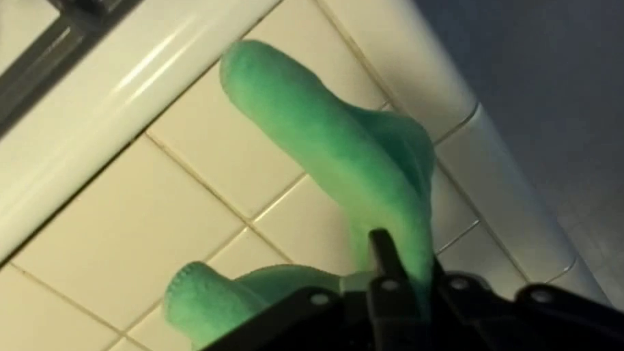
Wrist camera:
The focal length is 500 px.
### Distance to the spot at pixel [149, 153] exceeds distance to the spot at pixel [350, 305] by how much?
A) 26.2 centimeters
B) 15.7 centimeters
B

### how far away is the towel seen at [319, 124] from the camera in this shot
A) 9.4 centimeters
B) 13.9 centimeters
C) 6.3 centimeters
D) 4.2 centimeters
B

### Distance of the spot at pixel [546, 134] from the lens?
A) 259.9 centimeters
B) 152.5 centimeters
B

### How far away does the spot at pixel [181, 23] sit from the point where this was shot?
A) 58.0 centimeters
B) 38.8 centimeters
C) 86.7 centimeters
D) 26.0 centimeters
D

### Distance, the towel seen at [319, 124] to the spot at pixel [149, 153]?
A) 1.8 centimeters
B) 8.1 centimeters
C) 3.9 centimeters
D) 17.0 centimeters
D

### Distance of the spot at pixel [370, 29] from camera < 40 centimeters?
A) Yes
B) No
A

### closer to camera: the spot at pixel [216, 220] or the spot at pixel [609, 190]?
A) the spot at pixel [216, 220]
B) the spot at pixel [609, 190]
A

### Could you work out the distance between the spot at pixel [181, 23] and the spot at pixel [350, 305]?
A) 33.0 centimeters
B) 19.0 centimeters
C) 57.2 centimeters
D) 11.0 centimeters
B

